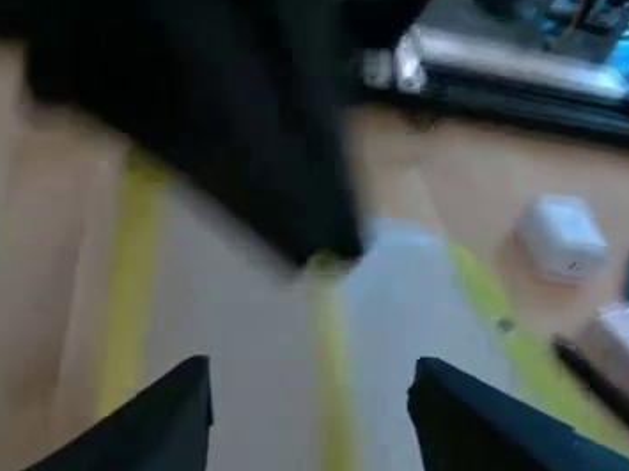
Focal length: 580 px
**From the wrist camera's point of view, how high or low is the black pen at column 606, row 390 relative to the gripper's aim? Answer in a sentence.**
Go 9.6 cm down.

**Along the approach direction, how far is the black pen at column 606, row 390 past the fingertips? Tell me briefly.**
15.5 cm more.

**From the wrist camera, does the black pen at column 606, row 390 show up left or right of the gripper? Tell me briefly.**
right

